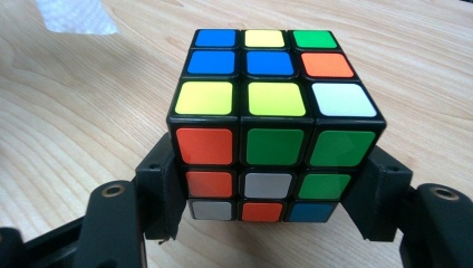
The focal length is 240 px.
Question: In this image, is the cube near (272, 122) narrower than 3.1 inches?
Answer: yep

